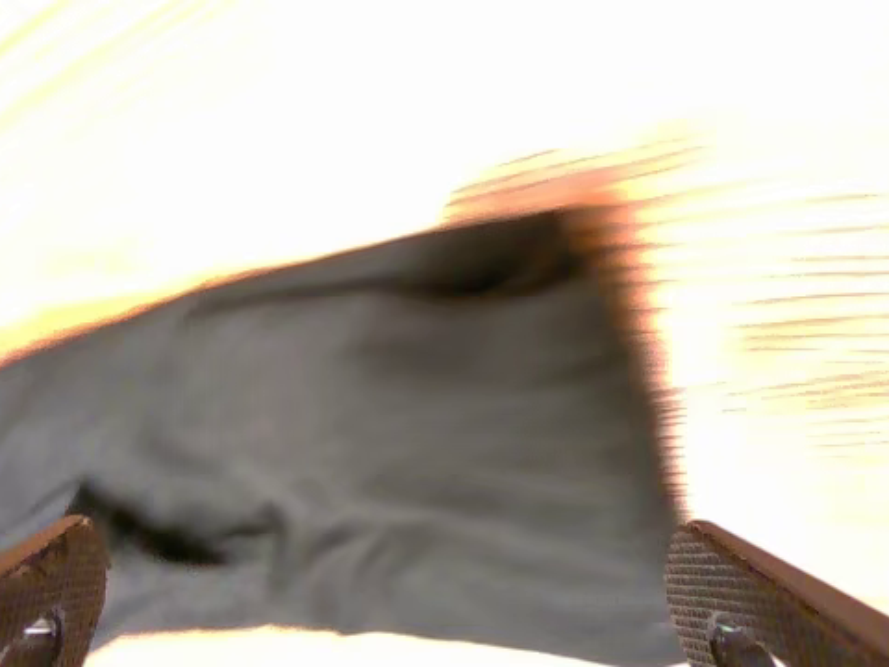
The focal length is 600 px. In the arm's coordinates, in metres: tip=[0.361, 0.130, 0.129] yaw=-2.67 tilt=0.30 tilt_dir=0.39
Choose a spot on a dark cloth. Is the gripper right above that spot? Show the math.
Dark cloth: at (347, 438)
Spot straight below the gripper: (501, 286)
Gap right in the picture ≈ -0.059 m
Gap up in the picture ≈ -0.073 m
Picture right, in the arm's axes = (cos(yaw), sin(yaw)) = (cos(-2.67), sin(-2.67)) = (-0.891, -0.454)
Picture up, in the arm's axes = (-sin(yaw), cos(yaw)) = (0.454, -0.891)
Move = gap right * picture right + gap up * picture up = -0.059 * (-0.891, -0.454) + (-0.073) * (0.454, -0.891) = (0.019, 0.092) m
New position = tip + move = (0.361, 0.130) + (0.019, 0.092) = (0.380, 0.222) m
Distance to move = sqrt(0.019^2 + 0.092^2) = 0.094 m
Lined up (within 0.02 m)? 0.094 >= 0.02, so no
